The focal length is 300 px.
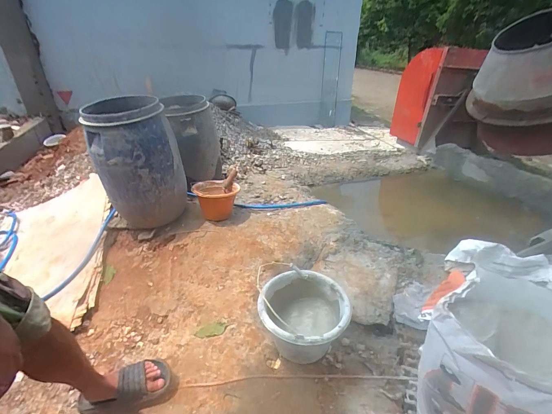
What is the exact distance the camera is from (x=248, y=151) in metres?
2.302

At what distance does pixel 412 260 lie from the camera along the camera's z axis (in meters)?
1.308

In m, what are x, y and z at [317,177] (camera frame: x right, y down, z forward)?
(0.320, -0.223, 2.301)

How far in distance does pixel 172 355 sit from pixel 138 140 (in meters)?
0.855

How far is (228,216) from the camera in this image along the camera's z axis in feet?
5.005

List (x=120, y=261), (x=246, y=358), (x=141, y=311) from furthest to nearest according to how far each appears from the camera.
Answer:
1. (x=120, y=261)
2. (x=141, y=311)
3. (x=246, y=358)

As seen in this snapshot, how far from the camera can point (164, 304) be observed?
3.995ft

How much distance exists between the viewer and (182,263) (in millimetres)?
1350

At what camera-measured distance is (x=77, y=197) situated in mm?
1902

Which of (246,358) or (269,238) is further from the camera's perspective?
(269,238)

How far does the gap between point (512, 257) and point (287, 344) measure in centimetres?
97.8

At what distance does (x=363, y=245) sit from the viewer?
1.377 metres

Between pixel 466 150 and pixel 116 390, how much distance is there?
2.667m

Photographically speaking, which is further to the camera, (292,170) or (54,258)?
(292,170)

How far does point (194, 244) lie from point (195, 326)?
42.0cm

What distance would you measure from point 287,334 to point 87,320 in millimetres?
902

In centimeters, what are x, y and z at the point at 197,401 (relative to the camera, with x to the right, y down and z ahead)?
(-23.1, 56.9, 88.1)

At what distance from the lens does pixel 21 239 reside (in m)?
1.747

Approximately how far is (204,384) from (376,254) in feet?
2.770

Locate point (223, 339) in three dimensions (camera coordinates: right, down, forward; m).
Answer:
(-0.183, 0.463, 1.048)

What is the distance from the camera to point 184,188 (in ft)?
5.205

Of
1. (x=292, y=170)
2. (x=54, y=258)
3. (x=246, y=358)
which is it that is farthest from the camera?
(x=292, y=170)
